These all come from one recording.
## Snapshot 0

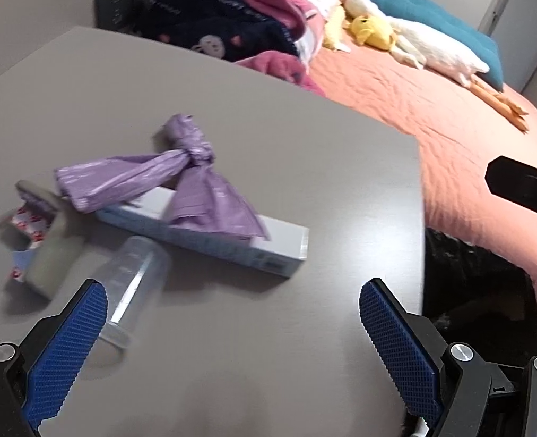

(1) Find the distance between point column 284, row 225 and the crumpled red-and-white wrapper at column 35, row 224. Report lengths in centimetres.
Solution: 16.8
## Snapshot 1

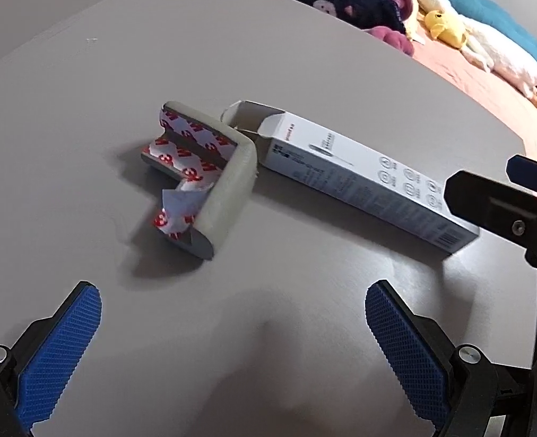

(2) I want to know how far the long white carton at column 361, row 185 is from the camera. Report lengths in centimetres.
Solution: 17.5
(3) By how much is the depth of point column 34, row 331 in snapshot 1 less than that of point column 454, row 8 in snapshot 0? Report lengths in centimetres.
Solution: 194.7
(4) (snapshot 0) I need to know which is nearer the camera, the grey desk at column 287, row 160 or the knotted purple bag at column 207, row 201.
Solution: knotted purple bag
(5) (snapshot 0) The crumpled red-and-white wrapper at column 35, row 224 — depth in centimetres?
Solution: 17.9
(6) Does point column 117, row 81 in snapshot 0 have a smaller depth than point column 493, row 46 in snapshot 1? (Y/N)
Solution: Y
